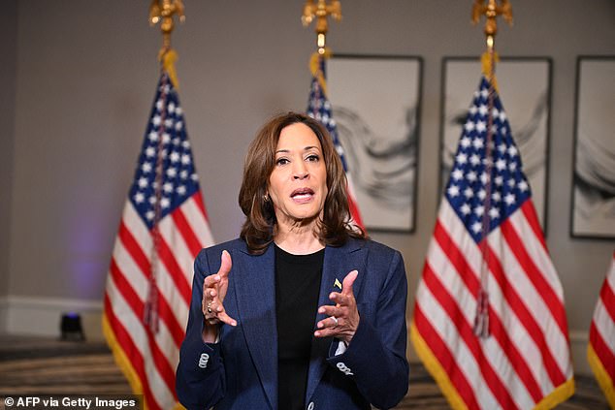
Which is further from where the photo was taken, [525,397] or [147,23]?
[147,23]

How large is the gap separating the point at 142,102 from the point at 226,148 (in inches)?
31.6

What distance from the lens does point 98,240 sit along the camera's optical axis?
6.80m

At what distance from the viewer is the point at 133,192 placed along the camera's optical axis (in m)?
4.34

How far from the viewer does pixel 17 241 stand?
22.9 ft

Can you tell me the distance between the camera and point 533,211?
156 inches

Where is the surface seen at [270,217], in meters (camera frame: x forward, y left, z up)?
(2.12, 0.10, -0.03)

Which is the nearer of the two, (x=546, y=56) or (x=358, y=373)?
(x=358, y=373)

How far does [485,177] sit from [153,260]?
170 cm

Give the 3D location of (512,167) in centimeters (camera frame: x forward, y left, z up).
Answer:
(402, -99, 18)

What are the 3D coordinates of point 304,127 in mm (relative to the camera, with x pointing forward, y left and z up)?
(2041, 8, 191)

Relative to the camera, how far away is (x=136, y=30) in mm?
6758

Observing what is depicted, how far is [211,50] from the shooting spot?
6656 millimetres

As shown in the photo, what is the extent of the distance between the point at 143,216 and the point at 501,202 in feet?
5.96

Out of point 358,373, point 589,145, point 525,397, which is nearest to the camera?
point 358,373

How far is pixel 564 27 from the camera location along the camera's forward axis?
623 cm

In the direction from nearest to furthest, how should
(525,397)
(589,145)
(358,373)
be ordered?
(358,373)
(525,397)
(589,145)

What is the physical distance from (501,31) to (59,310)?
13.8ft

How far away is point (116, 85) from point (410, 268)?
279 centimetres

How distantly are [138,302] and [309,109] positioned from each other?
51.7 inches

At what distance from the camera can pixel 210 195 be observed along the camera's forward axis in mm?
6648

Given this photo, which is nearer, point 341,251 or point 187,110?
point 341,251

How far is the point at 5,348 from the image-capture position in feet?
20.6
